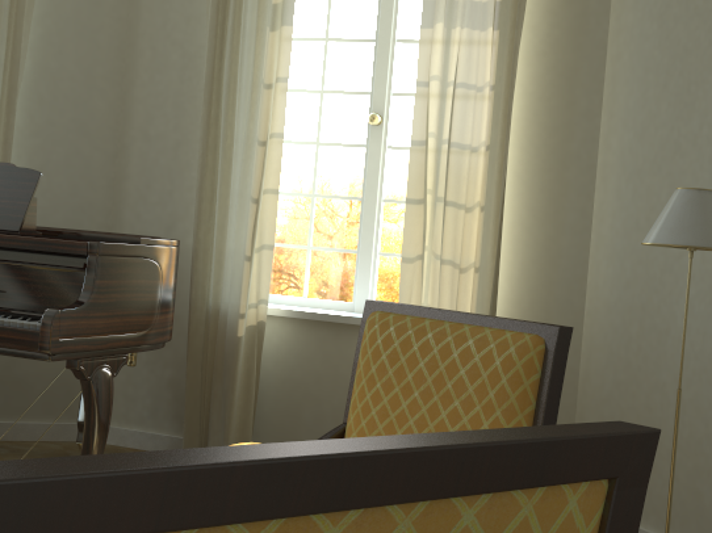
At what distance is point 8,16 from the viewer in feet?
20.1

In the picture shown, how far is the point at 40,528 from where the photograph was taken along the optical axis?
25.2 inches

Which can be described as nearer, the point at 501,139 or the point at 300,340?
the point at 501,139

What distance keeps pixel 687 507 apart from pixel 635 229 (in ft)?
4.13

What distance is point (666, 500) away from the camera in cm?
498

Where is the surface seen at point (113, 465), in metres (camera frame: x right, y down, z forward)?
(-0.14, 0.12, 0.68)

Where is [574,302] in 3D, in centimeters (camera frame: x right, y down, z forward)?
(106, 17, 563)

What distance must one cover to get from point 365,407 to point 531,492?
6.50 ft

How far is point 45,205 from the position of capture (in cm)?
641

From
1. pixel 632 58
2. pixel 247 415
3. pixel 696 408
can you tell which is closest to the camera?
pixel 696 408

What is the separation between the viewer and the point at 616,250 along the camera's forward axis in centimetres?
541

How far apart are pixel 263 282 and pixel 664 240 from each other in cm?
235

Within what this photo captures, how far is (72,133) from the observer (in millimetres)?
6451

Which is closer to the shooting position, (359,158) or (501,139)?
(501,139)

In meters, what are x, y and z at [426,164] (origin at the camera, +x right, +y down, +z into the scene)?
(0.35, -0.50, 5.74)

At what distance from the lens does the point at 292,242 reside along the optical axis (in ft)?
21.4

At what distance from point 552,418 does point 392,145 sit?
12.8ft

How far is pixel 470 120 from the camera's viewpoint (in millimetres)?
5627

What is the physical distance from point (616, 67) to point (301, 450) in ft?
16.5

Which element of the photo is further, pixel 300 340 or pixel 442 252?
pixel 300 340

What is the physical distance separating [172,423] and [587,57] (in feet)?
9.65

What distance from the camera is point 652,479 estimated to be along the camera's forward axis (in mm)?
5074

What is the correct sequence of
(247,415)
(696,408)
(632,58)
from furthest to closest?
(247,415) → (632,58) → (696,408)
